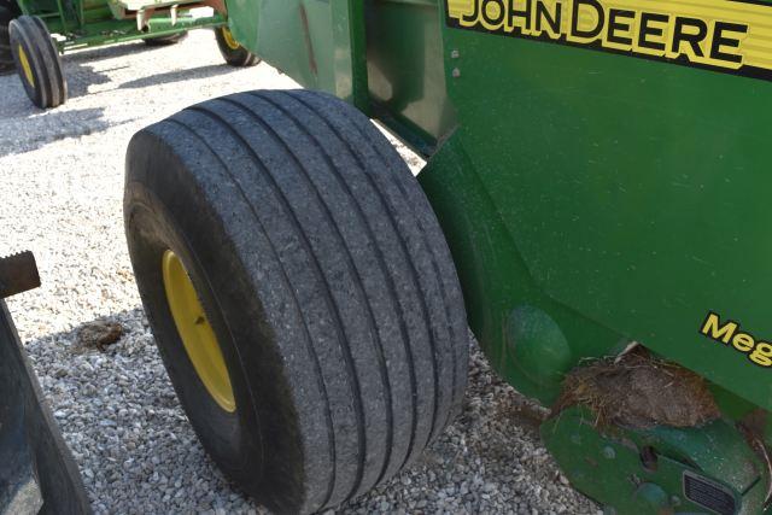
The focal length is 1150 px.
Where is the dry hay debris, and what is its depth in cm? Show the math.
Location: (638, 392)
Opposite edges: (563, 384), (714, 401)
Size in pixels = sqrt((714 - 563)^2 + (401 - 384)^2) = 152 px
Real size: about 37.3 cm
Depth = focal length * real size / size in pixels = 1150 * 37.3 / 152 = 282.2 cm
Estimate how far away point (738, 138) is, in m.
2.46
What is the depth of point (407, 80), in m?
3.44
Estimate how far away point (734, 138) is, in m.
2.46
